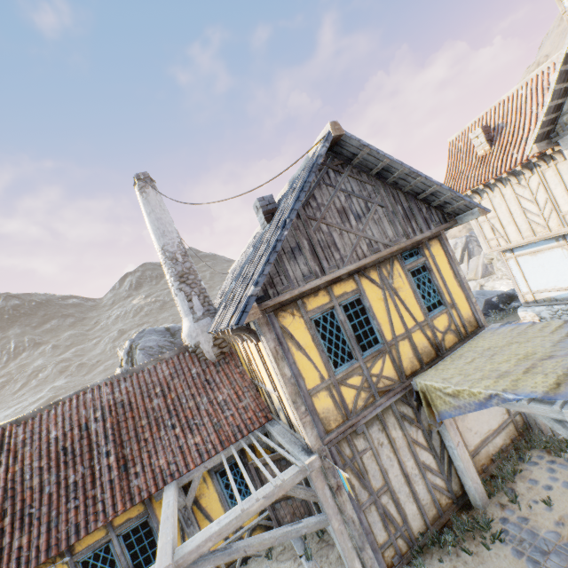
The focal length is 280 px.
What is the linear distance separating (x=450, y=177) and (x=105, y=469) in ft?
57.1

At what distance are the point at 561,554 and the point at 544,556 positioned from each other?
26 centimetres

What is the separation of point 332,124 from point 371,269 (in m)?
3.31

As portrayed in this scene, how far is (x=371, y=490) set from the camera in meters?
5.79

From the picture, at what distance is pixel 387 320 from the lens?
6.70 metres

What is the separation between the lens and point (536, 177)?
1059cm

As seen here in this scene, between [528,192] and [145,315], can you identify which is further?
[145,315]

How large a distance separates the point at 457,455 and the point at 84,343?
8552 centimetres

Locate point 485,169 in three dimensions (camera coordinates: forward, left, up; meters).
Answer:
(11.98, -8.48, 4.85)

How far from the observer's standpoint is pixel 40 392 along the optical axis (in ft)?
164

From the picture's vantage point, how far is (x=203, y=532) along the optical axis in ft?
15.9

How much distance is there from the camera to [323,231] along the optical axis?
6266 mm

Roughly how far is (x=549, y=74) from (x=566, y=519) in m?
13.9

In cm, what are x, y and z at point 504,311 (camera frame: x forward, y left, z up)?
(1603, -1245, -153)

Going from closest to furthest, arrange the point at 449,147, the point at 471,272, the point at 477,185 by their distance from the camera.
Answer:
the point at 477,185 < the point at 449,147 < the point at 471,272

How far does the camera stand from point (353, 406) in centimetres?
599

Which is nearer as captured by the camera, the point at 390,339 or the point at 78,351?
the point at 390,339

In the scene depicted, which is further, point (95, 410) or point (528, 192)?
point (528, 192)

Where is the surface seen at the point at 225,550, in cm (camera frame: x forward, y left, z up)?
(482, 99, -453)

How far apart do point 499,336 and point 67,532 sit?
10639 millimetres

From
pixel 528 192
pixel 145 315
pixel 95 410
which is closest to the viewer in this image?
pixel 95 410

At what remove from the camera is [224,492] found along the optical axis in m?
7.63

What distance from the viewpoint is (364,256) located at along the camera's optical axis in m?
6.51
